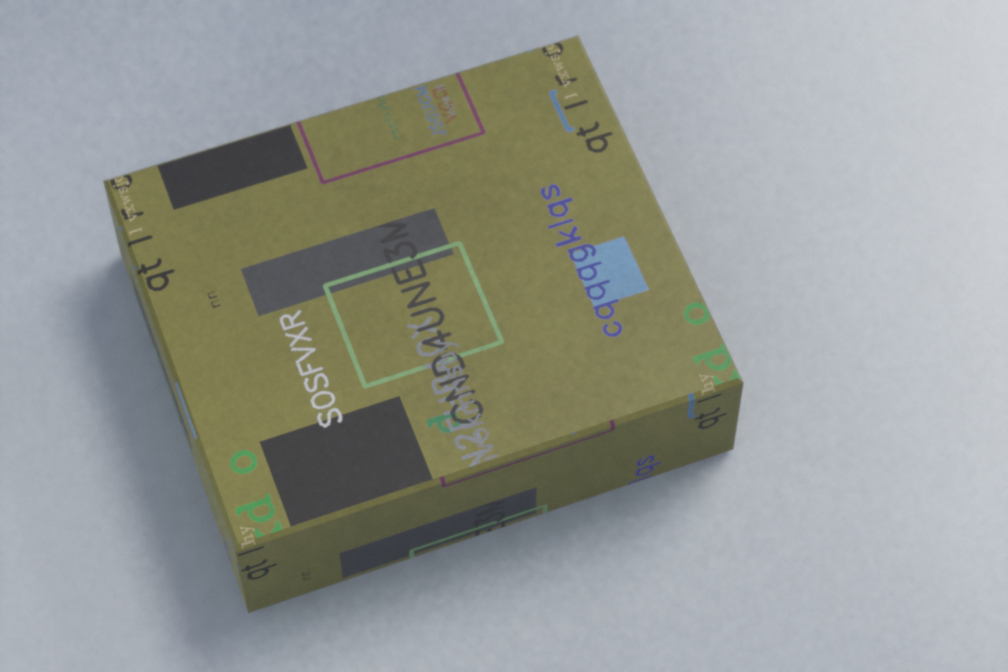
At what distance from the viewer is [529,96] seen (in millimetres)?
473

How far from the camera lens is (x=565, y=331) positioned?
1.476 ft

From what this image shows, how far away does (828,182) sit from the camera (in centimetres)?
49.5

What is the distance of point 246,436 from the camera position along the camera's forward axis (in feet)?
1.445

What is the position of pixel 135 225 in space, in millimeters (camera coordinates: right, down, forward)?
(-62, -19, 461)

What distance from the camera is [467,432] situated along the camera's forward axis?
44.1 cm

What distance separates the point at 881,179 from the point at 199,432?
0.137 m

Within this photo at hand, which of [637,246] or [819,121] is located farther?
[819,121]

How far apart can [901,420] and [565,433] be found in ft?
0.216

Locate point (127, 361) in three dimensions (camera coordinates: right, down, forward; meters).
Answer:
(-0.066, 0.004, 0.477)

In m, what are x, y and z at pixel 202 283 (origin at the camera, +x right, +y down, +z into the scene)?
(-0.050, -0.009, 0.455)

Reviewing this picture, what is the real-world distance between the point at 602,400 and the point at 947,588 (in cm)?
6.7

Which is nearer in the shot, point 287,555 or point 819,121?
point 287,555

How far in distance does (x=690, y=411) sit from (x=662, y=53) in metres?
0.089

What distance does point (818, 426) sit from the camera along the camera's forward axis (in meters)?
0.470

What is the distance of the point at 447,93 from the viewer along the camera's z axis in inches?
18.65

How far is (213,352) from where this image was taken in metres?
0.448

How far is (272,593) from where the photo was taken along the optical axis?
17.67 inches

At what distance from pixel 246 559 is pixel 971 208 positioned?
0.491ft

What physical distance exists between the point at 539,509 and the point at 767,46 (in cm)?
10.7
